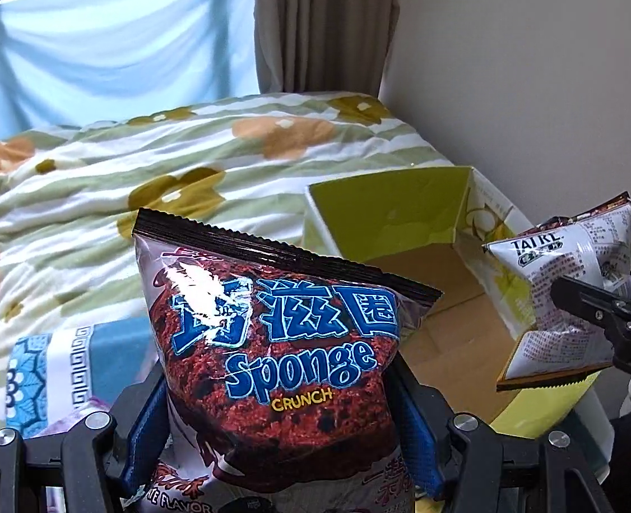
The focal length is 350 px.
Of the spot at (229, 352) and the spot at (48, 63), the one in front from the camera's view is the spot at (229, 352).
Measured from the camera, the closer of the spot at (491, 371) and the spot at (80, 107) is the spot at (491, 371).
The depth of the spot at (205, 433) is 0.069 m.
The vector from the spot at (229, 352) to the spot at (205, 433) has a length of 0.021 m.
In camera coordinates, the spot at (251, 474) has a depth of 0.064 m.
